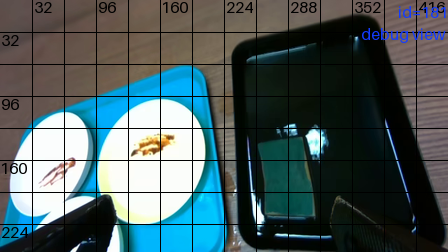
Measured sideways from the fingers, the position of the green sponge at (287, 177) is 8 cm right.
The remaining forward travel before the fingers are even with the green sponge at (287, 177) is 16 cm.
